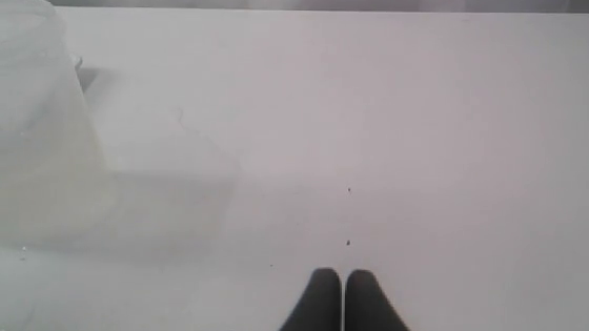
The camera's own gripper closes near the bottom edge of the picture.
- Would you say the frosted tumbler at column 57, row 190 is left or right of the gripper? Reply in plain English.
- The frosted tumbler at column 57, row 190 is positioned to the gripper's left.
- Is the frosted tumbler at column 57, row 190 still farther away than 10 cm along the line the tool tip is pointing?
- Yes
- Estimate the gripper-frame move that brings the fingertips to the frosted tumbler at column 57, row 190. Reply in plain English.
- Using the gripper's own axes, the move from the fingertips to the frosted tumbler at column 57, row 190 is 17.1 cm left, 4.4 cm down and 20.3 cm forward.
